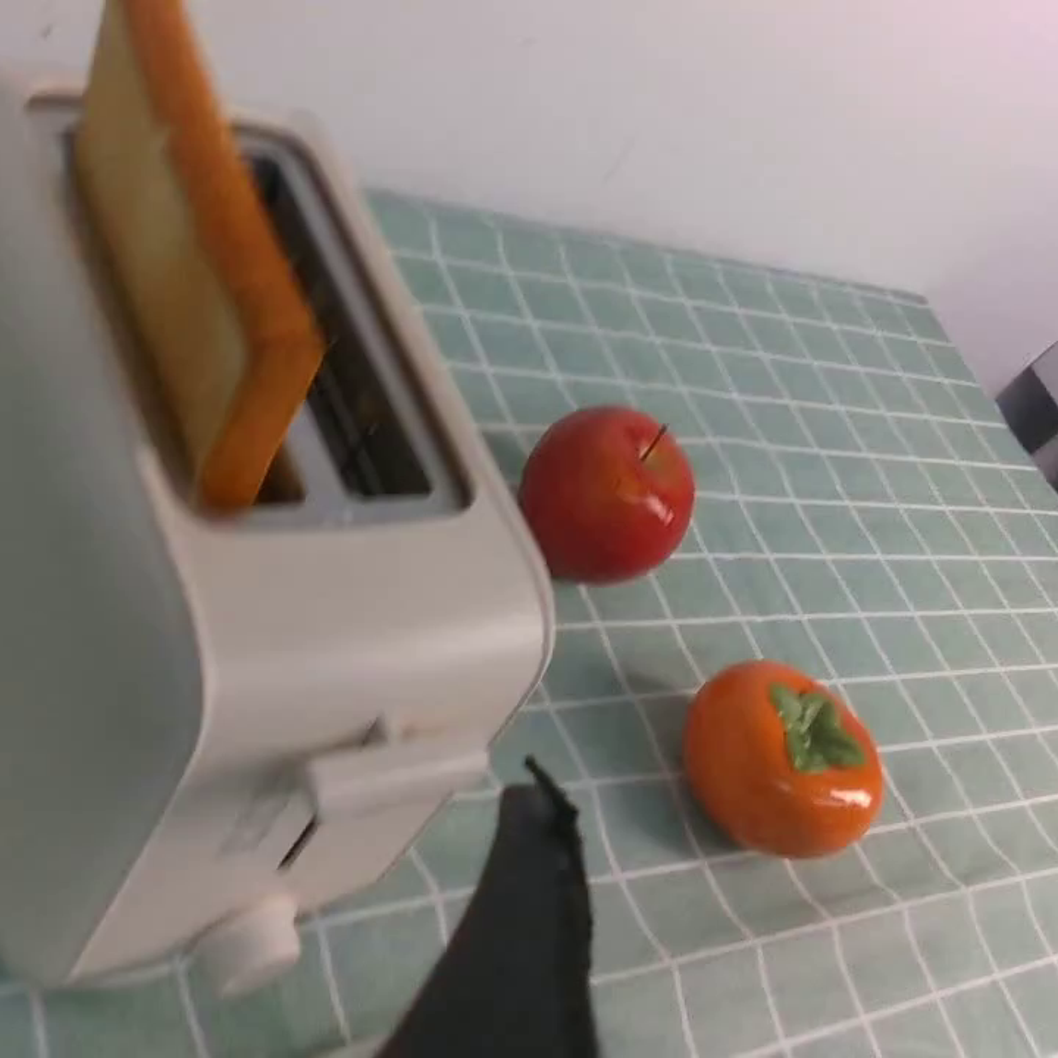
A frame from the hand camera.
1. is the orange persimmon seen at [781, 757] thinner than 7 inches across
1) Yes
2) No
1) Yes
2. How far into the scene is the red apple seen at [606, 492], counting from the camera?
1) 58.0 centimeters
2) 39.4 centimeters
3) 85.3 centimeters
1) 58.0 centimeters
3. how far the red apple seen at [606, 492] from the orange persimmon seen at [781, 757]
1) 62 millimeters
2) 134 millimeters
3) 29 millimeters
2) 134 millimeters
